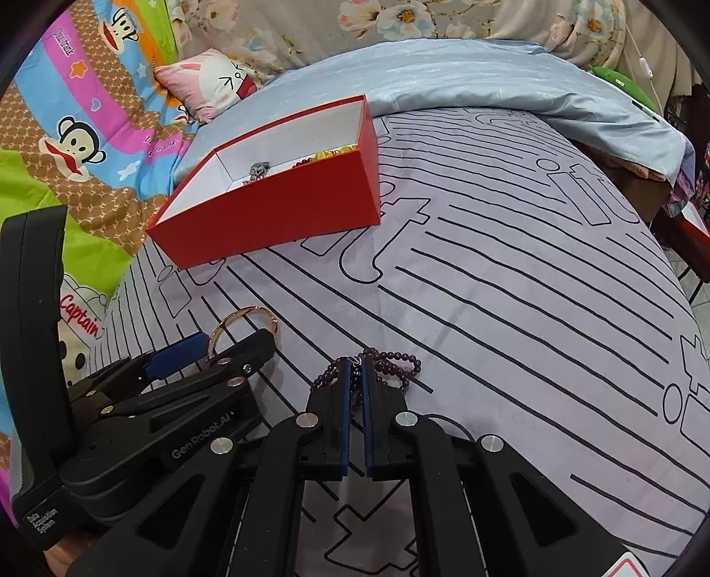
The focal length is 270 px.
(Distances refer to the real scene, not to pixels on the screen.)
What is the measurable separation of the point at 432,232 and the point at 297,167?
0.106 metres

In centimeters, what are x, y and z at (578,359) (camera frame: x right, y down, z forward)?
(12.2, 3.4, 11.2)

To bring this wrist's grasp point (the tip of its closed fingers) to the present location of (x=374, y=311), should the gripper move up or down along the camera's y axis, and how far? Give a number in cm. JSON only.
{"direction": "up", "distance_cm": 2.9}

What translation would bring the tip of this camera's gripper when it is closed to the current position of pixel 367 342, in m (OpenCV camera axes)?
(0.005, -0.011, 0.028)

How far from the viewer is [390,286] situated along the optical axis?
0.175 metres

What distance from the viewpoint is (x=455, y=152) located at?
24.6 cm

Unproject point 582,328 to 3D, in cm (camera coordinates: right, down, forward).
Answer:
(13.1, 1.7, 11.9)

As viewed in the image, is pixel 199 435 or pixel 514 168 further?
pixel 514 168

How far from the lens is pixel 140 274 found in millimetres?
298

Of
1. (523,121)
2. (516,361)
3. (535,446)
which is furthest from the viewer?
(523,121)

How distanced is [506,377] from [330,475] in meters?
0.103

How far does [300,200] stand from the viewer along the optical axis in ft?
0.626

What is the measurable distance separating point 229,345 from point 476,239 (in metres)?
0.192

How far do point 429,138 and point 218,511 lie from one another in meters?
0.353

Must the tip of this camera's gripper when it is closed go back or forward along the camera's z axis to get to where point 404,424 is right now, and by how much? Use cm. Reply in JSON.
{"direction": "back", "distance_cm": 5.5}

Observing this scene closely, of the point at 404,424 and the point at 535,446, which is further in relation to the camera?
the point at 535,446

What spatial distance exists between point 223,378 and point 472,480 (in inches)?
3.92

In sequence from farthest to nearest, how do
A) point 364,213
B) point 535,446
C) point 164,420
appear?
1. point 364,213
2. point 535,446
3. point 164,420

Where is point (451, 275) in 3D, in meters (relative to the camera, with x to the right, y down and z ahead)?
(0.059, -0.015, 0.166)

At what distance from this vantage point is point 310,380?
0.505ft

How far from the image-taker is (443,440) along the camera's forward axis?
67 mm

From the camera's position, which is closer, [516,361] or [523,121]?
[516,361]

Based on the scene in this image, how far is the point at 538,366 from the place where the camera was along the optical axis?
119 mm

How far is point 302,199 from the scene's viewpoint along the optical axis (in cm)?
19.0

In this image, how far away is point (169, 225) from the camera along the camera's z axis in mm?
205

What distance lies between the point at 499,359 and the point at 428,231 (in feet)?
0.344

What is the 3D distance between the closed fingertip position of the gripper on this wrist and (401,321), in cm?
4.5
